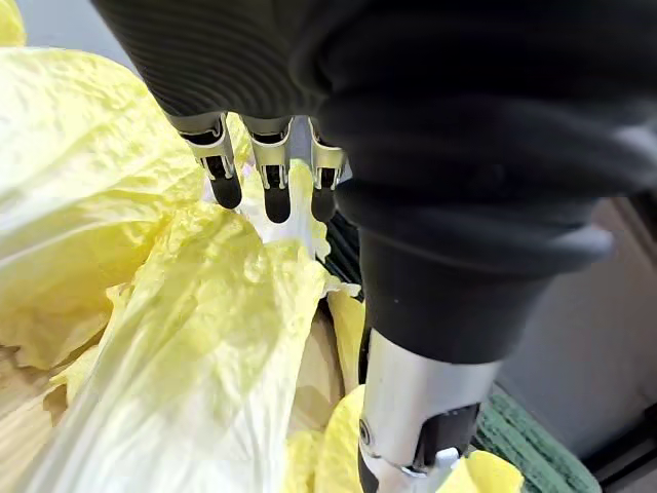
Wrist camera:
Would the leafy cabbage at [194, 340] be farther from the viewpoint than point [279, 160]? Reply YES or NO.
NO
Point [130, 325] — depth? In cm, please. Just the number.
10.1
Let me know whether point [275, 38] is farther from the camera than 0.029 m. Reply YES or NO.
YES
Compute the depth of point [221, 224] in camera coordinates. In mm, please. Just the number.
147
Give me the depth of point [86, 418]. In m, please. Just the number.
0.087
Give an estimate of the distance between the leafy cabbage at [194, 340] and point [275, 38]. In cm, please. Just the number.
9.2
